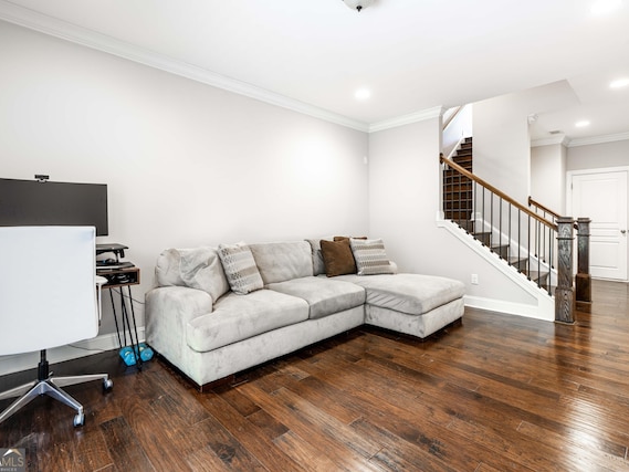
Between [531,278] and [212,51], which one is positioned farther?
[531,278]

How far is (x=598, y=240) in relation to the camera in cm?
644

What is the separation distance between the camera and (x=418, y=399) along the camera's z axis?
2098mm

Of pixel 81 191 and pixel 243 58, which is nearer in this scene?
pixel 81 191

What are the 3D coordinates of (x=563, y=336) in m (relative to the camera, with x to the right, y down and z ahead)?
(2.32, 0.94, 3.23)

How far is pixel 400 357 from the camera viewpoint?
275cm

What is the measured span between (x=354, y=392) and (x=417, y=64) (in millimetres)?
2929

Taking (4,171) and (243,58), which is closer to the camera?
(4,171)

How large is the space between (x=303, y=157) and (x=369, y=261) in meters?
1.60

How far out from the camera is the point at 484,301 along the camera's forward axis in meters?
4.21

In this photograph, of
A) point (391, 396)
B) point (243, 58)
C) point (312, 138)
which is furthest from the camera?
point (312, 138)

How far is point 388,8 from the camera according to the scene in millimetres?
2389

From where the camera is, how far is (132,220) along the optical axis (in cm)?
293

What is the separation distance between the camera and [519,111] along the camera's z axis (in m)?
5.00

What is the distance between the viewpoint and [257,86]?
3.76m

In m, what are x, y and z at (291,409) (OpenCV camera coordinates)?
(-0.14, 1.01, 1.98)

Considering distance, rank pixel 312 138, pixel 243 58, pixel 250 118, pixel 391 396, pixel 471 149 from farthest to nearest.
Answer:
pixel 471 149
pixel 312 138
pixel 250 118
pixel 243 58
pixel 391 396

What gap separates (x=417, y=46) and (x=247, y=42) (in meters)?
1.44

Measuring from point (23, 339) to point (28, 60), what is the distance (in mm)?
2051

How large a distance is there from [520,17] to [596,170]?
5.44 meters

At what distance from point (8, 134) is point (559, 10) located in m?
4.00

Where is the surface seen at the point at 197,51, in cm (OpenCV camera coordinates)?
(-103, -162, 297)

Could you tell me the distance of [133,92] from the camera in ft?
9.66
